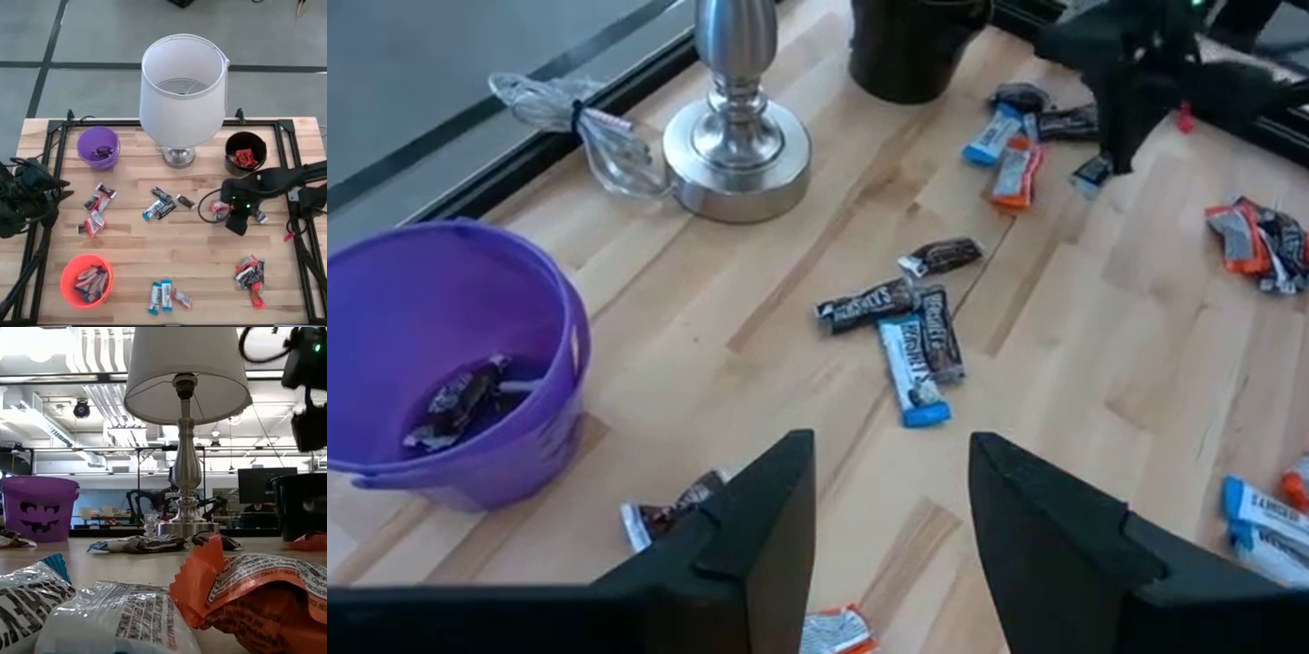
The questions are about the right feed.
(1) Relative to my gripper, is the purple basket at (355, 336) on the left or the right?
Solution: Left, that's it.
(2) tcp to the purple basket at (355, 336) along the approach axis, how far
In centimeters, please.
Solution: Roughly 23.1 cm ahead of the tips.
